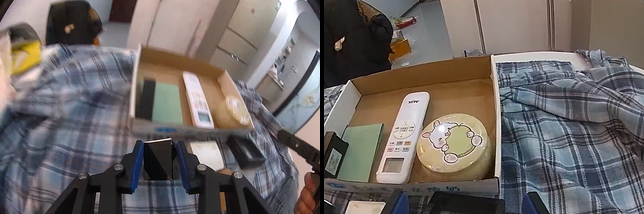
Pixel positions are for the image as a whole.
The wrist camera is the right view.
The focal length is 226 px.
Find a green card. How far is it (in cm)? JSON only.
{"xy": [361, 149], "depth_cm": 28.2}
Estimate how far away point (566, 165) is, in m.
0.22
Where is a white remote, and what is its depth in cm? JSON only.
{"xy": [404, 137], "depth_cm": 26.7}
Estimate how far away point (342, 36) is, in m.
1.20
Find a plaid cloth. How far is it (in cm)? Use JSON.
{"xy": [592, 156], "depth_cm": 22.3}
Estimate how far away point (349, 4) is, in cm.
111.8
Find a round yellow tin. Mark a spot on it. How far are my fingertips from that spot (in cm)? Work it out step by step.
Where the fingertips would meet: pixel (464, 198), depth: about 12.9 cm
Round yellow tin: pixel (455, 146), depth: about 20.4 cm
Forward = object depth - fingertip depth = 20.4 - 12.9 = 7.5 cm
Right of the fingertips: about -0.8 cm
Down from the fingertips: about -2.7 cm
Distance = sqrt(forward^2 + right^2 + down^2) = sqrt(7.5^2 + (-0.8)^2 + (-2.7)^2) = 8.0 cm
